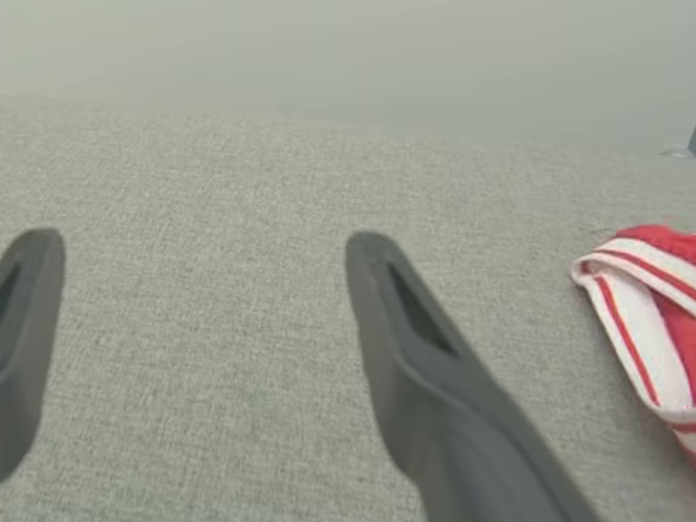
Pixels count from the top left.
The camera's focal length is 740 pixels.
Along the viewing direction, how far away is the surface at (x=615, y=335)?
Approximately 275 mm.
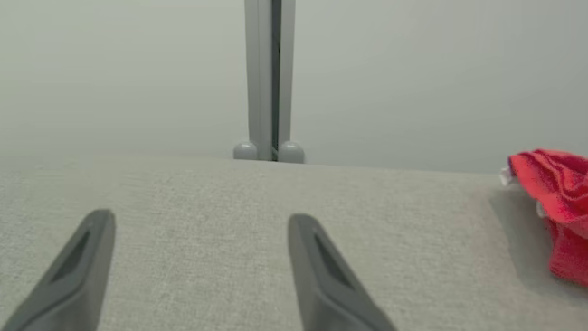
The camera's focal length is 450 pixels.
Along the viewing direction, how far away is the surface at (x=582, y=27)?
Approximately 572 mm.
